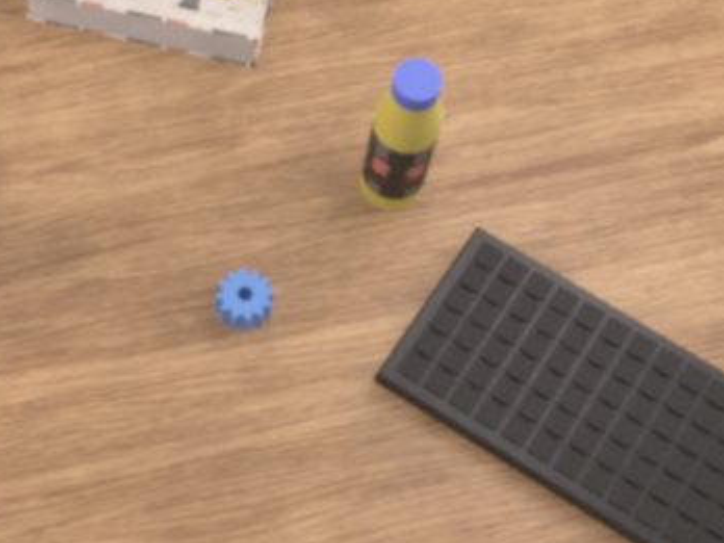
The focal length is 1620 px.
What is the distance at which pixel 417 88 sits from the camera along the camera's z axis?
989 mm

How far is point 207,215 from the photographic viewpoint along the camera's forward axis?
108.2cm

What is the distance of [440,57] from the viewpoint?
45.55 inches

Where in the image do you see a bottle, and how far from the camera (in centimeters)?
(402, 136), 101.5 centimeters

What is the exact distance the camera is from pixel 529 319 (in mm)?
1055

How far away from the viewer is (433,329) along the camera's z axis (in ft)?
3.44
